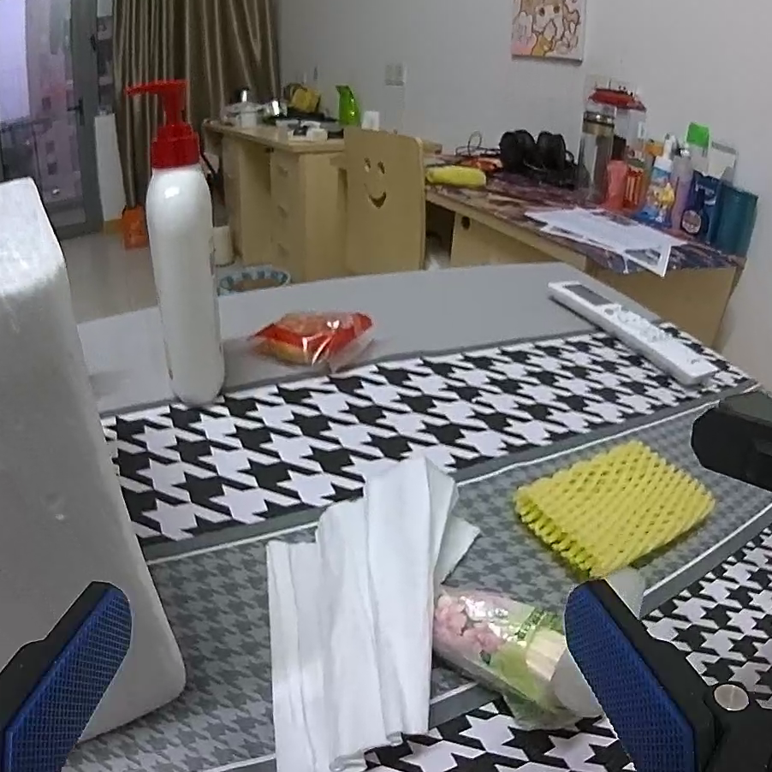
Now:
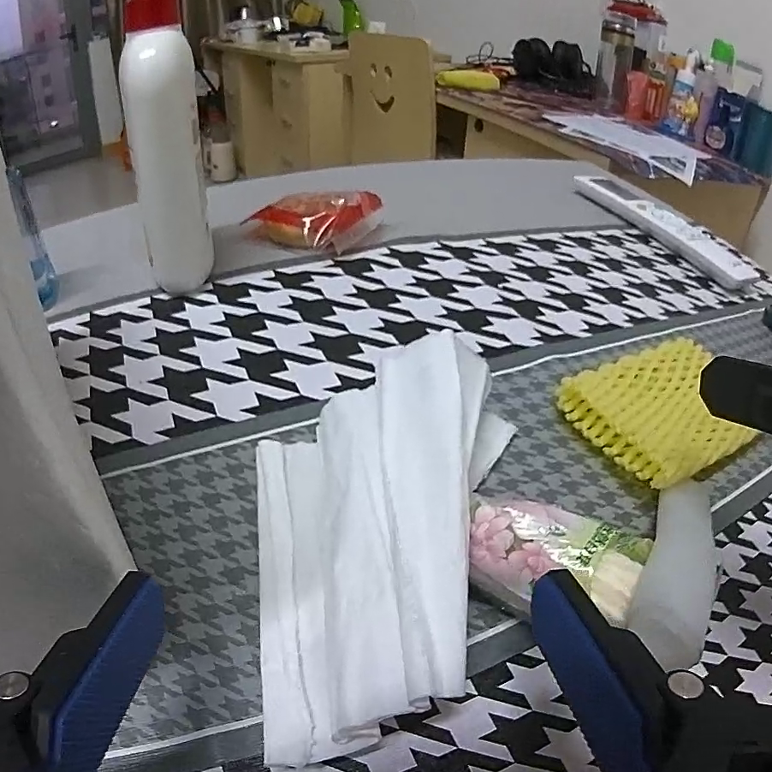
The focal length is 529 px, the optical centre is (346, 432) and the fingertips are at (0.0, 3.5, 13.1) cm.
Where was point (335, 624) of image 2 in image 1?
[331, 681]
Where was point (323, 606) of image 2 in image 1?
[321, 669]
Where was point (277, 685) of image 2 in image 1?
[286, 730]
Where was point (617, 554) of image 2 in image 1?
[550, 630]
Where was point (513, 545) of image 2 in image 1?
[466, 625]
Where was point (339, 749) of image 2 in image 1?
out of view
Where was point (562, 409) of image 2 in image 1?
[519, 513]
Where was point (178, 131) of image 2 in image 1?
[195, 265]
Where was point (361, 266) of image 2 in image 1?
[353, 383]
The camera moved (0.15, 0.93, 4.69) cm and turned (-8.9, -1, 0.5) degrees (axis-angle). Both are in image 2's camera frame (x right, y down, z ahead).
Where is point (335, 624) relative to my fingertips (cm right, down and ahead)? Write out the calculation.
Same point in image 1: (331, 681)
Lens distortion: too large to triangulate
Estimated depth ≈ 12.8 cm
Right of the camera ≈ -0.3 cm
Down from the camera ≈ 4.9 cm
Offset = (right, down, depth) - fingertips = (-0.3, 4.9, 12.8) - (0.0, 3.5, 13.1) = (-0.3, 1.4, -0.3) cm
Would closing now pinch that exact spot? maybe
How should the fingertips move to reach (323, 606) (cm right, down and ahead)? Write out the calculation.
Same point in image 1: (321, 669)
Lens distortion: too large to triangulate
Estimated depth ≈ 14.4 cm
Right of the camera ≈ -0.7 cm
Down from the camera ≈ 5.0 cm
Offset = (right, down, depth) - fingertips = (-0.7, 5.0, 14.4) - (0.0, 3.5, 13.1) = (-0.7, 1.5, 1.3) cm
Would closing now pinch that exact spot? maybe
